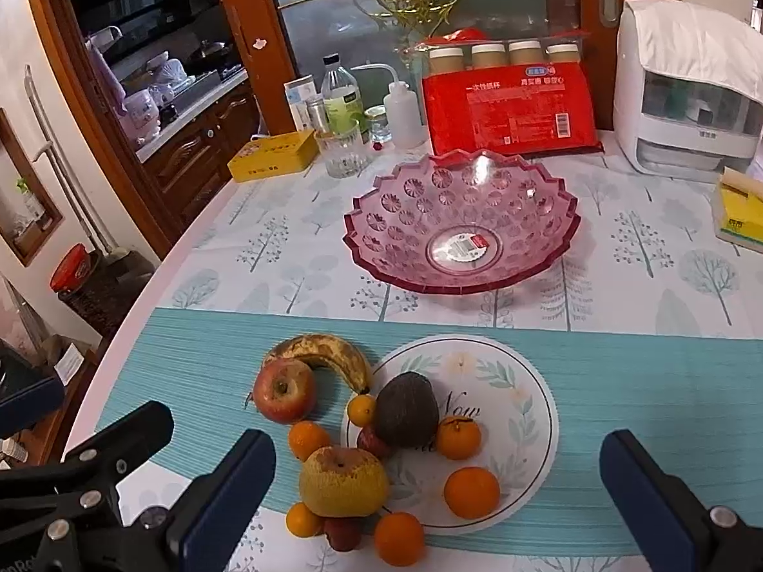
If the dark avocado were picked up and set down right beside the bottle @ (403, 105), would it have moved mostly toward the camera or away from the camera?
away from the camera
A laser rangefinder at the camera fires one pulse that strikes both the bottle @ (403, 105) and the dark avocado. Does the reflection off the bottle @ (403, 105) come back earlier?
no
